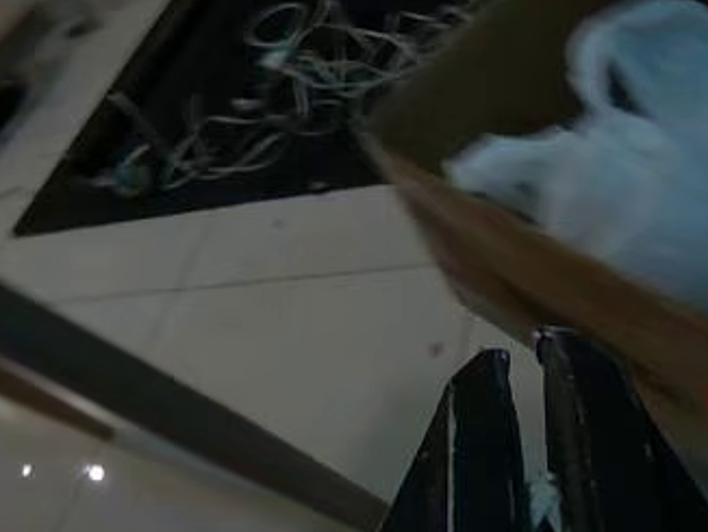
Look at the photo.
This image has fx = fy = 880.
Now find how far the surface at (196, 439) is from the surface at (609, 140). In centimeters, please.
53.8 cm.
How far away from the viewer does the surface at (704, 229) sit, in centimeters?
43.6 cm.
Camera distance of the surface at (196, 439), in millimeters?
873 mm.
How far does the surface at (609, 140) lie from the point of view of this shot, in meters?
0.487 m.
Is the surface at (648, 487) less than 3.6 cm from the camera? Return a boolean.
False
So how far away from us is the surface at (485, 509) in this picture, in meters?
0.073 m.
